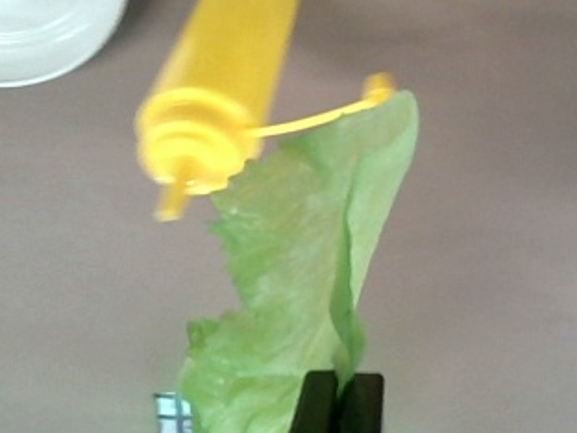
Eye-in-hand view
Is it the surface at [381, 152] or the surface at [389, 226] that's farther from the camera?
the surface at [389, 226]

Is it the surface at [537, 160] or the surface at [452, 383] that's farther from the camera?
the surface at [452, 383]

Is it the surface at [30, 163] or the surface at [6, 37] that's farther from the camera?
the surface at [30, 163]

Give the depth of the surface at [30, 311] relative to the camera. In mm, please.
approx. 637 millimetres

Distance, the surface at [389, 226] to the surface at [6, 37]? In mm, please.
approx. 269 millimetres

